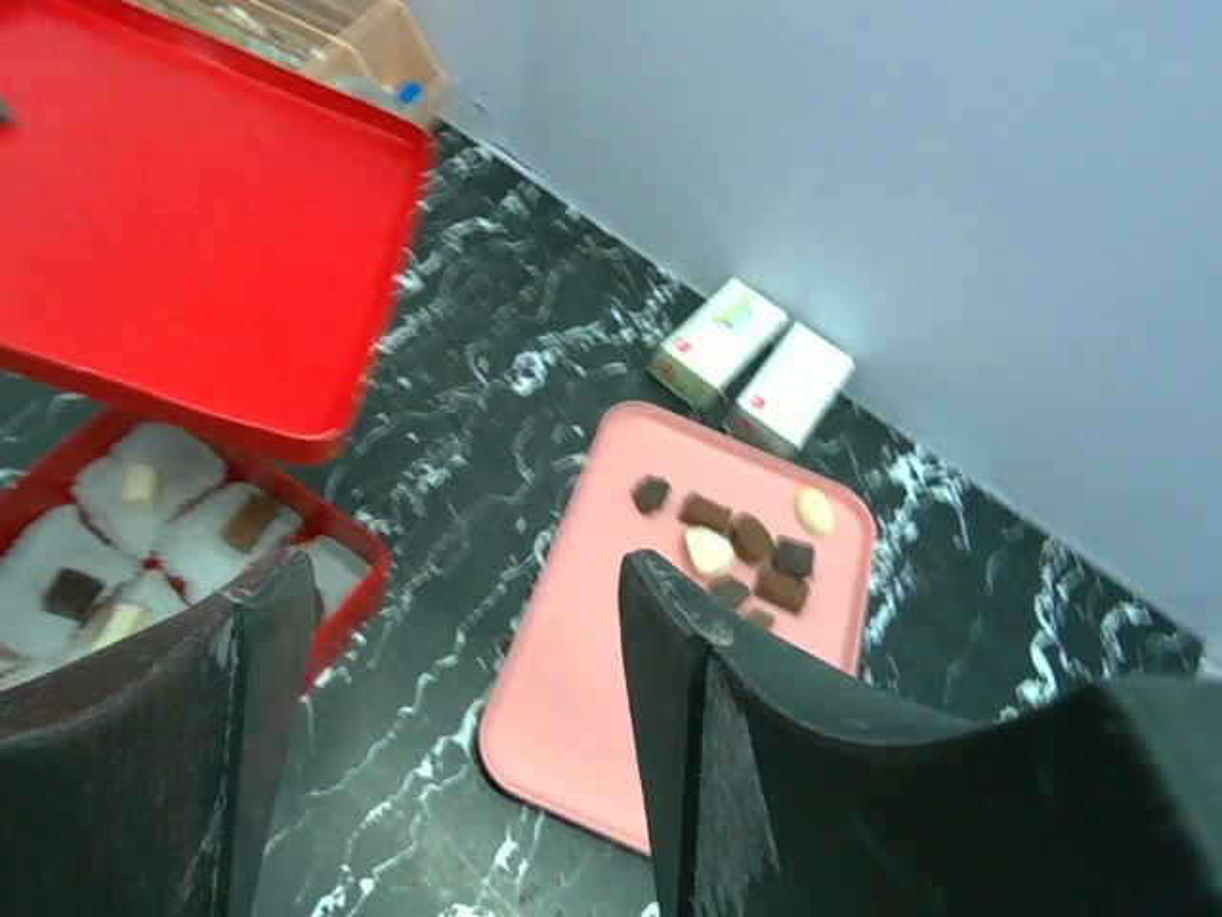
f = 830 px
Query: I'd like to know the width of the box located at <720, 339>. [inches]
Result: 2.4
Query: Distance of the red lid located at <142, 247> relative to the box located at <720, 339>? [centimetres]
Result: 48.1
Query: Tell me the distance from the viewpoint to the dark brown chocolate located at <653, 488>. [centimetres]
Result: 59.8
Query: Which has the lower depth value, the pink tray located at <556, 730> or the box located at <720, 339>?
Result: pink tray
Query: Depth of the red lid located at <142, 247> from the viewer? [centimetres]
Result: 27.8
